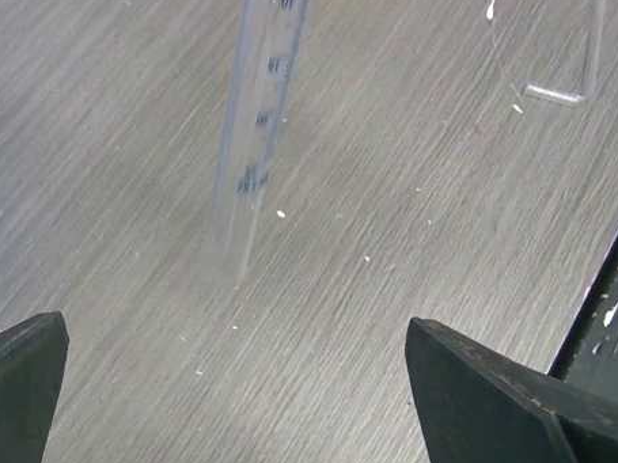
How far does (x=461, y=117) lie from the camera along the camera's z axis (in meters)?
0.427

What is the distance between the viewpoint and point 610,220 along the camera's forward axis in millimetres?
410

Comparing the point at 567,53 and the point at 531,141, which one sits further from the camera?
the point at 567,53

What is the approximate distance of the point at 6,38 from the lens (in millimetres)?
413

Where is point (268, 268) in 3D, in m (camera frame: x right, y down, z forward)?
(-0.027, 0.024, 0.373)

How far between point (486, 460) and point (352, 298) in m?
0.268

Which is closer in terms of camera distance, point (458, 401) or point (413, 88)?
point (458, 401)

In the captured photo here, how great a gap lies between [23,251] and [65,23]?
0.179 m

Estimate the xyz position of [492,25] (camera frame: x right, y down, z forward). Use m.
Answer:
(0.135, -0.153, 0.459)

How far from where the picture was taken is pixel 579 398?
95mm

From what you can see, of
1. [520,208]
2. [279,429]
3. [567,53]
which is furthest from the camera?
[567,53]

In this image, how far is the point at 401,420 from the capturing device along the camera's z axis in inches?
13.72

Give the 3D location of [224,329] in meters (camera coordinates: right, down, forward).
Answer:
(-0.052, 0.060, 0.356)

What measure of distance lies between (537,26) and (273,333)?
1.003 ft

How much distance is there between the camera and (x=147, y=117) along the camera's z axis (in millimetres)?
402

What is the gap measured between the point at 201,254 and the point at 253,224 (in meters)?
0.039

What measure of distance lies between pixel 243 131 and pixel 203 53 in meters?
0.074

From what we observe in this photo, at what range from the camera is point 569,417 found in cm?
8.4

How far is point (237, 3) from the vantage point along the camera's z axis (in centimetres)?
44.4

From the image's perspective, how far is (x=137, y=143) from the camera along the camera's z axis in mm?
394

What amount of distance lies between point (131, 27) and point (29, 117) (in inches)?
3.98

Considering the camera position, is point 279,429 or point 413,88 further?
point 413,88

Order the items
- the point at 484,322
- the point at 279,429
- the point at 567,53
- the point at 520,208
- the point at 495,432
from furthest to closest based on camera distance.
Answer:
1. the point at 567,53
2. the point at 520,208
3. the point at 484,322
4. the point at 279,429
5. the point at 495,432
